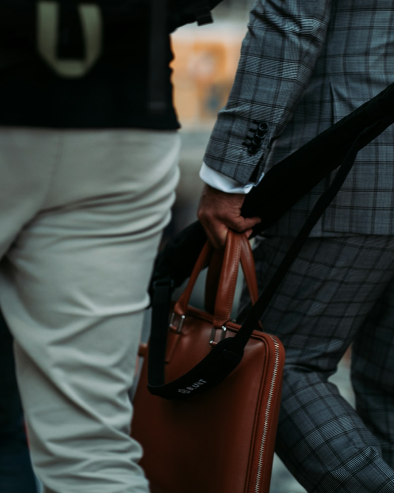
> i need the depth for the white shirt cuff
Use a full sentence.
Along the camera's viewing axis, the white shirt cuff is 1.30 meters out.
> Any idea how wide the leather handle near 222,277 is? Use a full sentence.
The leather handle near 222,277 is roughly 0.11 meters across.
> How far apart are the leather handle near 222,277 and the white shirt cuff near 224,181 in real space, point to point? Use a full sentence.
From the leather handle near 222,277 to the white shirt cuff near 224,181 it is 0.14 meters.
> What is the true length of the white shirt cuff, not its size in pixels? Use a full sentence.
The overall length of the white shirt cuff works out to 0.08 meters.
